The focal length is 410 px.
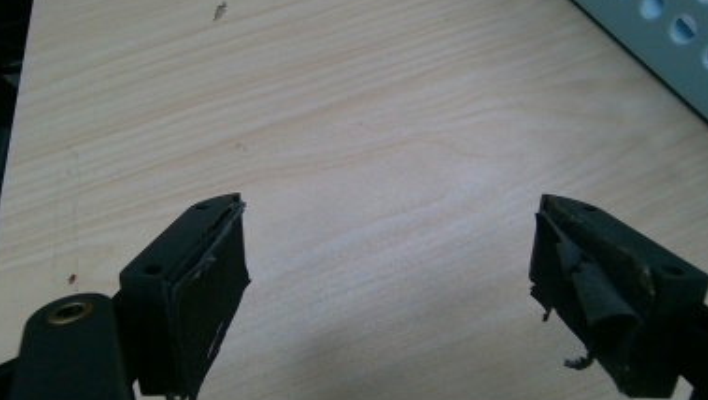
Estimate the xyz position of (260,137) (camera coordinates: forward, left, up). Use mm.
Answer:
(170, 39, 26)

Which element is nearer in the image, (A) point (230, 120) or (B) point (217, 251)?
(B) point (217, 251)

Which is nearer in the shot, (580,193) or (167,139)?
(580,193)

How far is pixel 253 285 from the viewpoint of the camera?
138 millimetres

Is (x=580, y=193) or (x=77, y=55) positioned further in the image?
(x=77, y=55)

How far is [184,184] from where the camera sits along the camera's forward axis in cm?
16.3

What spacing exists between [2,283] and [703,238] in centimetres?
24.4

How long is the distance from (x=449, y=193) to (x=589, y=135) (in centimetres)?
5.8

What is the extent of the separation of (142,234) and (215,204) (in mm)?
82

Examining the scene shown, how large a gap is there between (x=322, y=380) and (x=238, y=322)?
0.110 ft

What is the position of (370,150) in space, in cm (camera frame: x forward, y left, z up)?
(16.0, -0.7, 2.0)

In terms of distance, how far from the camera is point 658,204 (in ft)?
0.440

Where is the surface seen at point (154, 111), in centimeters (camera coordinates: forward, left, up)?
(18.6, 9.3, 4.1)

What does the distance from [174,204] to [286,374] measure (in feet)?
0.263

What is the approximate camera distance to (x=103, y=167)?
0.567 feet

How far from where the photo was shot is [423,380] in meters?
0.117

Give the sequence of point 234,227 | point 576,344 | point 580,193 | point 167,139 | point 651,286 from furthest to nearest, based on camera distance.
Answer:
point 167,139 > point 580,193 > point 576,344 > point 234,227 > point 651,286

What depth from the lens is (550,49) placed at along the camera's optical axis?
175 millimetres

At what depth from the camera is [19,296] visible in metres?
0.147

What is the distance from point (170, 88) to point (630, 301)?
0.644 ft

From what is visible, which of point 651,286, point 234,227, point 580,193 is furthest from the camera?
point 580,193

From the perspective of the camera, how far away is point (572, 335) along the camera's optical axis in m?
0.118

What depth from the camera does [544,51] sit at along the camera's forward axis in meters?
0.174
